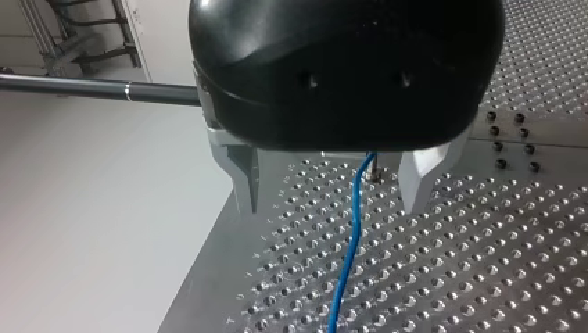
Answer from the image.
[request] Give the depth of the spot at pixel 172,212 relative to the camera. Give it in inches.
[reply] Looks like 56 inches.
[request] quick q: the spot at pixel 527,192 farther from cam than the spot at pixel 14,49? Reply YES or NO.
[reply] NO
[request] I'm trying to figure out if the spot at pixel 505,282 or the spot at pixel 276,217 is closer to the camera. Which?
[reply] The spot at pixel 505,282 is nearer the lens.
[request] Find the distance between the spot at pixel 25,28 and the camera. Give it in inches.
[reply] 89 inches from the camera.
[request] Find the distance between the spot at pixel 25,28 and the spot at pixel 172,212. Give it in inches.
[reply] My estimate is 63 inches.
[request] depth of the spot at pixel 498,163
Give it in inches.
[reply] I'd estimate 16 inches.
[request] The spot at pixel 498,163 from the spot at pixel 505,282, distance? Give it in inches.
[reply] Close to 6 inches.
[request] Checking: how far is the spot at pixel 276,217 from the spot at pixel 527,192? Give it in inches.
[reply] About 9 inches.
